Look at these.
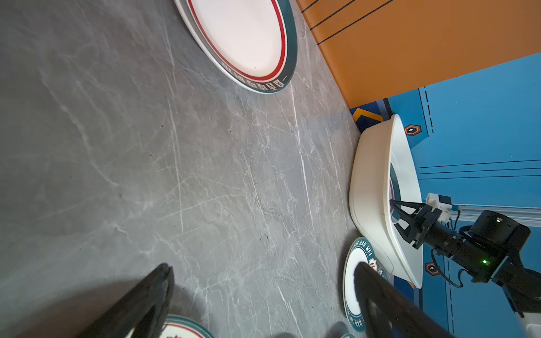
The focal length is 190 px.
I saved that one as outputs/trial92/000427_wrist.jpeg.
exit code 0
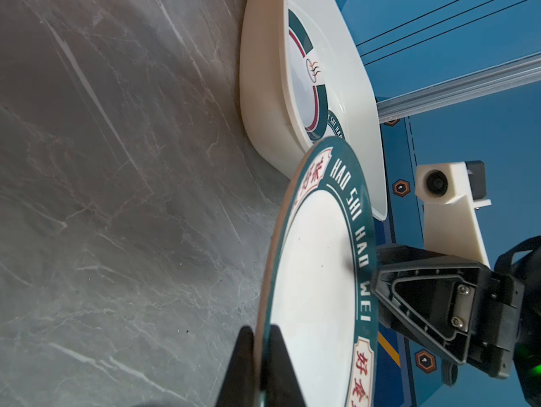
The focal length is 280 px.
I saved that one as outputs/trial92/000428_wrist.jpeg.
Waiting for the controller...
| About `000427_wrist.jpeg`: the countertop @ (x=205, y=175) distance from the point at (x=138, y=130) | 7 cm |
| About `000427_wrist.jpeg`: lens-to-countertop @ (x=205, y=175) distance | 20 cm |
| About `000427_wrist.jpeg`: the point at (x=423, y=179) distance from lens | 69 cm |
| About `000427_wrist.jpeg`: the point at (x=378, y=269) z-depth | 55 cm |
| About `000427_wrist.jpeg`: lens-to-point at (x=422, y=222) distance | 45 cm |
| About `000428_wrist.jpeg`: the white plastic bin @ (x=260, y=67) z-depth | 31 cm |
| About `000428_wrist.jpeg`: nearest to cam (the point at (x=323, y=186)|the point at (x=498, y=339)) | the point at (x=323, y=186) |
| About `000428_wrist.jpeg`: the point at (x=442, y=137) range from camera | 74 cm |
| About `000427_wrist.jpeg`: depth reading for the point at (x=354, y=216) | 44 cm |
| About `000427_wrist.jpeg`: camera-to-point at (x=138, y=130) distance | 16 cm |
